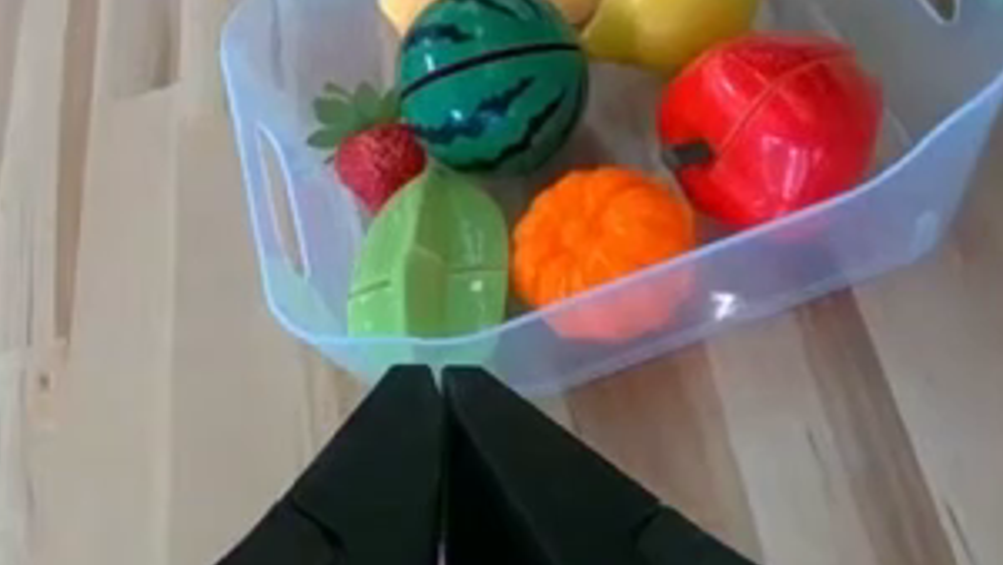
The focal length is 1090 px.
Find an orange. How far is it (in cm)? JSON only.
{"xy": [596, 242], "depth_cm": 30.6}
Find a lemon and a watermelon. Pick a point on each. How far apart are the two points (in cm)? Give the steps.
Lemon: at (683, 1), depth ~ 34.0 cm
Watermelon: at (489, 75), depth ~ 33.3 cm
Gap across the image ~ 6.7 cm
Depth gap = 34.0 - 33.3 = 0.7 cm
Distance = sqrt(gap across the image**2 + depth gap**2) = sqrt(6.7**2 + 0.7**2) = 6.7 cm
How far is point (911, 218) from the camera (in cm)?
28.7
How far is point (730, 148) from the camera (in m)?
0.302
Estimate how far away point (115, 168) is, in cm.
45.8
